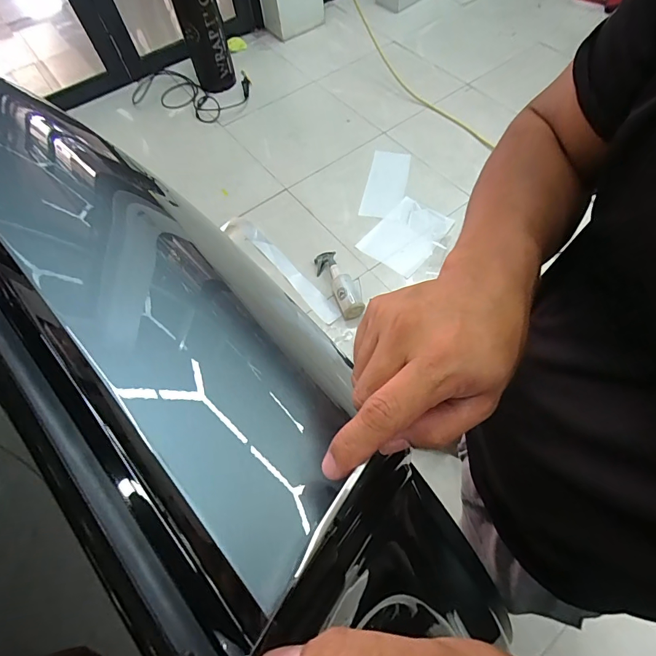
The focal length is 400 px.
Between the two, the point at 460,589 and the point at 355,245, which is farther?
the point at 355,245

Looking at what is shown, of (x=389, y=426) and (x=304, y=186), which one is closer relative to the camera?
(x=389, y=426)

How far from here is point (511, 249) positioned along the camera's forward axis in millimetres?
243

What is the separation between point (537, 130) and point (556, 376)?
19.6 centimetres

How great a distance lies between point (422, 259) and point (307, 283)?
481 millimetres

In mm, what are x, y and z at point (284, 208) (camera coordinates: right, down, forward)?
(-198, -559, 1845)

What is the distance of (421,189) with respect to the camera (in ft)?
5.84

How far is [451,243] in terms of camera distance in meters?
1.64

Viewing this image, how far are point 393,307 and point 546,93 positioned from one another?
27.1 centimetres

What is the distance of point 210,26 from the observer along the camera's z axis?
2261mm

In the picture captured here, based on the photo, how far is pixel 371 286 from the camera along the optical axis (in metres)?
1.59

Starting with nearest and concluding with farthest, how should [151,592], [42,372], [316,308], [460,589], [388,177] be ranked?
[151,592] < [42,372] < [460,589] < [316,308] < [388,177]

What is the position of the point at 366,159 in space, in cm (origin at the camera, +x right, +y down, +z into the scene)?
(19.5, -83.7, 194.8)

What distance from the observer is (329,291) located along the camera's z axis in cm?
158.8

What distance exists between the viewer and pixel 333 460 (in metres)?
0.20

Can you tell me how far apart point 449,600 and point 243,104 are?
2.44m

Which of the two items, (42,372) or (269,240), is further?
(269,240)

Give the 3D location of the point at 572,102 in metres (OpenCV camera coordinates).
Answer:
(0.183, -0.169, 0.287)

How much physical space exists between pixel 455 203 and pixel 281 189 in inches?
32.00

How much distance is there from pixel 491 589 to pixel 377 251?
1311mm

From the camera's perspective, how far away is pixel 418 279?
5.306ft

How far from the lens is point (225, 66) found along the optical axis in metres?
2.35

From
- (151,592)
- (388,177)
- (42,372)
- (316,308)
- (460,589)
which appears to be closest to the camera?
(151,592)
